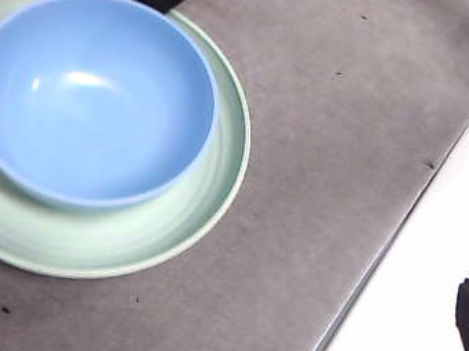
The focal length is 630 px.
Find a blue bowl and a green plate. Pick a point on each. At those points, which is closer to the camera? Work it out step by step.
Blue bowl: pixel (92, 93), depth: about 45.2 cm
Green plate: pixel (39, 238), depth: about 37.6 cm
Depths: 37.6 < 45.2
Closer to the camera: green plate
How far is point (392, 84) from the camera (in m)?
0.527
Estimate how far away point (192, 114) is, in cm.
43.2
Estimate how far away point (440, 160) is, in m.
0.489
